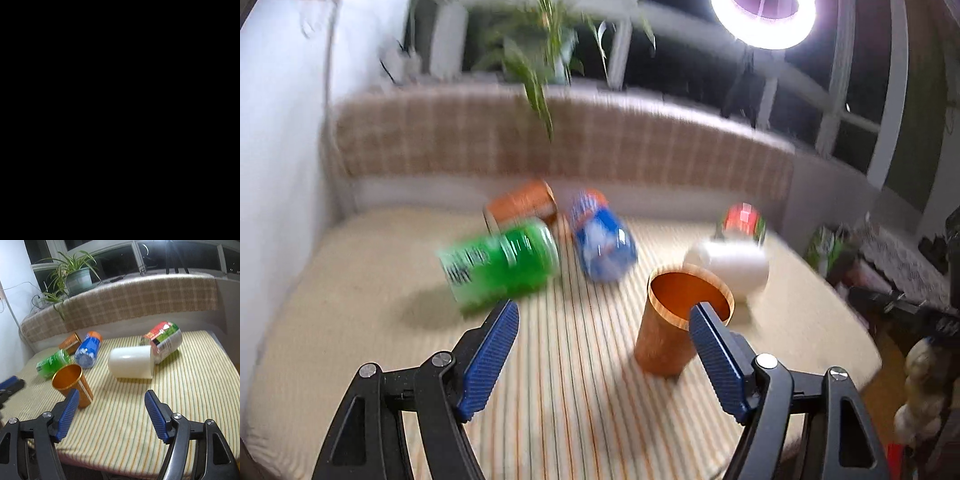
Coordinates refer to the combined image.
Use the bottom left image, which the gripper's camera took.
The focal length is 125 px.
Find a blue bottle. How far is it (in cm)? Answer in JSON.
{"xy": [88, 349], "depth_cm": 33.9}
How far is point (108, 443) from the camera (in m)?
0.175
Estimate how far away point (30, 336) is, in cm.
55.8
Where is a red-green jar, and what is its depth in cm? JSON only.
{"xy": [165, 340], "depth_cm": 26.0}
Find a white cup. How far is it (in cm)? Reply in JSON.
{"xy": [131, 362], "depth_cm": 24.3}
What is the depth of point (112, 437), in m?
0.184
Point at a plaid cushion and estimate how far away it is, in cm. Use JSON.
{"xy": [130, 302], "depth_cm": 38.2}
